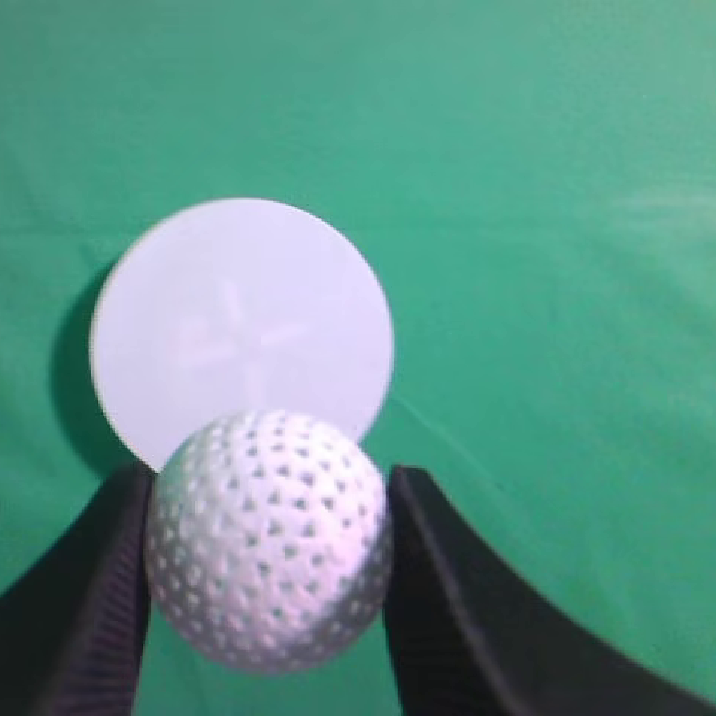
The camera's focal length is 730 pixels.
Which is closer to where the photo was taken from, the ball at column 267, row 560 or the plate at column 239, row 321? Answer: The ball sits closer.
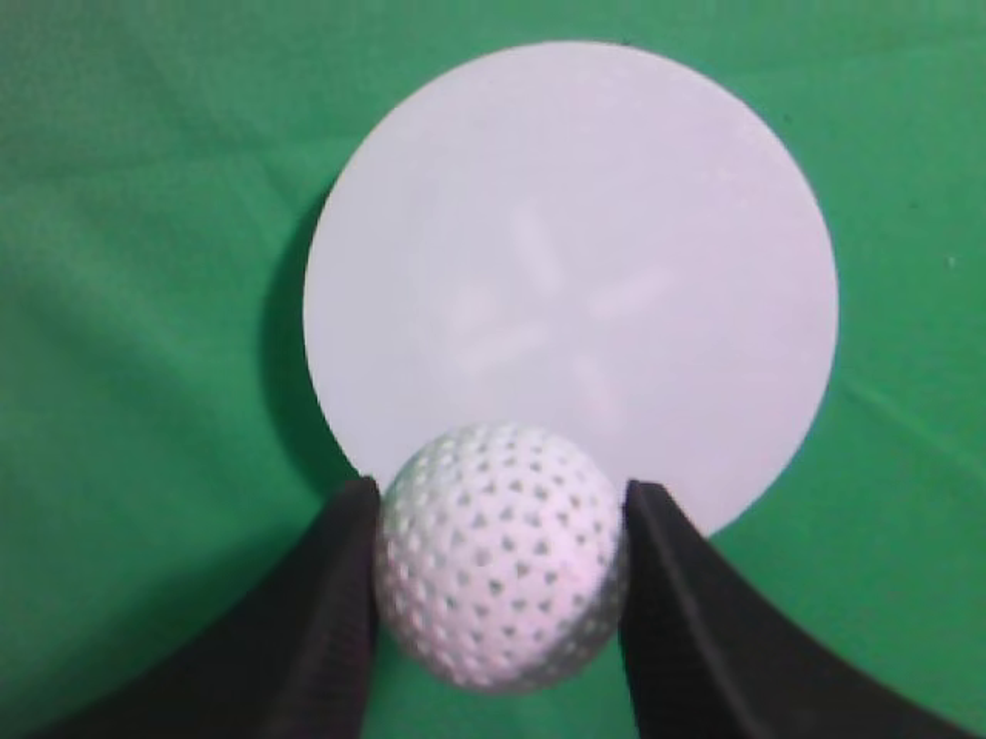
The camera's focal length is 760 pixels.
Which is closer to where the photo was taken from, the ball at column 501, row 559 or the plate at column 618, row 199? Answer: The ball sits closer.
